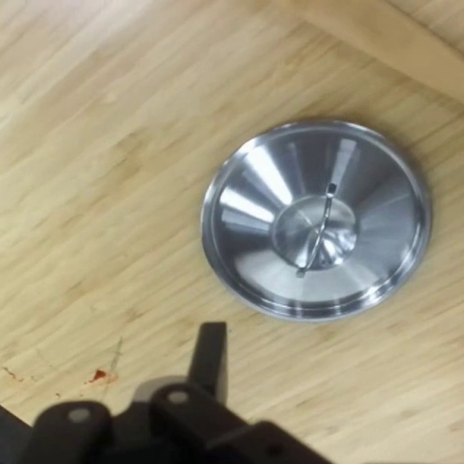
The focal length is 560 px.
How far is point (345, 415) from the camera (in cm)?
38.5
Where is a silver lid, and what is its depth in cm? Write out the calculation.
Position in the image: (317, 203)
Edges: (201, 220), (430, 220)
Size in the image = 430 - 201 = 229 px
Physical size ~ 11.8 cm
Distance from the camera = focal length * physical size / size in the image = 560 * 11.8 / 229 = 28.9 cm
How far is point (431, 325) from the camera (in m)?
0.34
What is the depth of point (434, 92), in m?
0.26
